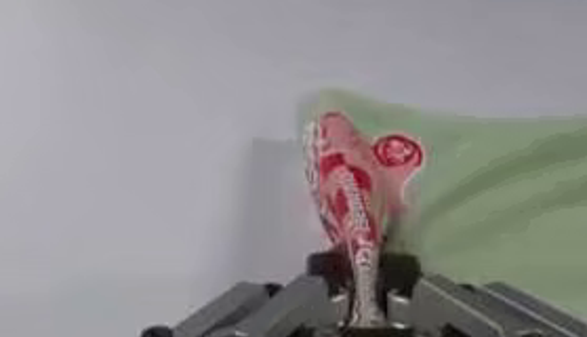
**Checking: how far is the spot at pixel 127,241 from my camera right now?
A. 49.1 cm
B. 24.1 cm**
B

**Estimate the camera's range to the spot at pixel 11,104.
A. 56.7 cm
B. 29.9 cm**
B

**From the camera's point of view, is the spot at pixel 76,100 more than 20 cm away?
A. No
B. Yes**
B

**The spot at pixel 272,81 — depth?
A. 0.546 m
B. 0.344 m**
B

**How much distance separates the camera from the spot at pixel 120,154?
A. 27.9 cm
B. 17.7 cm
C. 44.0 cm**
A

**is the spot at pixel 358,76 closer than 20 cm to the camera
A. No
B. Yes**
A

